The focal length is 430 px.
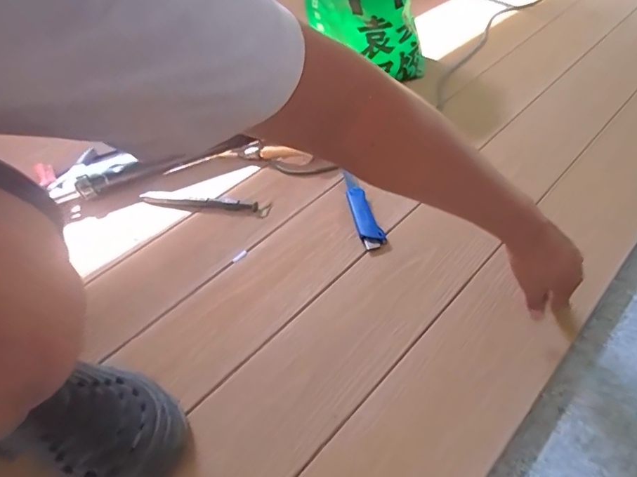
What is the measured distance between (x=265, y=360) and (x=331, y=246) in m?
0.203

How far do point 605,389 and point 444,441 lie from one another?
0.662 ft

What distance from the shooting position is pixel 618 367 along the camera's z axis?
49.9 centimetres

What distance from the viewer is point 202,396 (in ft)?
1.739

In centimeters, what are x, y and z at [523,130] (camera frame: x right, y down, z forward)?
(59.6, -31.5, 120.8)

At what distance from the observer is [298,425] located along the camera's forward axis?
507mm

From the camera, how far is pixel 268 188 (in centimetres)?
79.3

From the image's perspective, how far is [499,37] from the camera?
1.123 meters

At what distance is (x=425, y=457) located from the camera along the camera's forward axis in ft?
1.544

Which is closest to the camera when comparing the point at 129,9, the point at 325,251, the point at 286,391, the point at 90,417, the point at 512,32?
the point at 129,9

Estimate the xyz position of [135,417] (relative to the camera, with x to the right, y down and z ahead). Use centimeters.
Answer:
(-19.5, 19.1, 48.1)

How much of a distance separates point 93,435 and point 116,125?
0.365m

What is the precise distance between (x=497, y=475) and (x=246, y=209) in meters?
0.530

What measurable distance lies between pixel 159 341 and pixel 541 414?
0.475 metres

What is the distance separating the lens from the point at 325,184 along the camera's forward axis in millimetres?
767

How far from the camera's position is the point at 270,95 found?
0.247m

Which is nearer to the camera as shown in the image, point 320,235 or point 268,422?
point 268,422

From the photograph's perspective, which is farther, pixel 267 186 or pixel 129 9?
pixel 267 186

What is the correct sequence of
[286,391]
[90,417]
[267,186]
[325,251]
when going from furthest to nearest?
[267,186], [325,251], [286,391], [90,417]

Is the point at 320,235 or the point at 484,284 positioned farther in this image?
the point at 320,235

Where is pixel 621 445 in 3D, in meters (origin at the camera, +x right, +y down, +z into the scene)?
(0.326, 0.223, 0.438)

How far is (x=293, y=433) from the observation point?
50.1cm

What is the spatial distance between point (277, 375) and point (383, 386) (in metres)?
0.134
